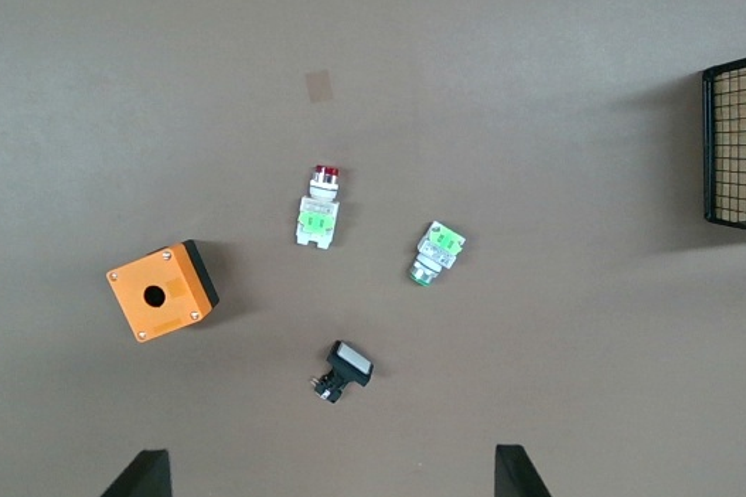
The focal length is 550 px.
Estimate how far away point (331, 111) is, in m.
0.561
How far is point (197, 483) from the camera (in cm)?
63.8
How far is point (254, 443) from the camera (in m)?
0.628
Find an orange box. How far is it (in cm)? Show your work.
Position in the image: (163, 289)
Endpoints: (122, 309), (206, 274)
Span in the image = √((206 − 122)² + (309 − 274)²) = 91 px
True span ≈ 8.8 cm
Depth = focal length × true span ÷ span in the image = 550 × 8.8 ÷ 91 = 53.2 cm
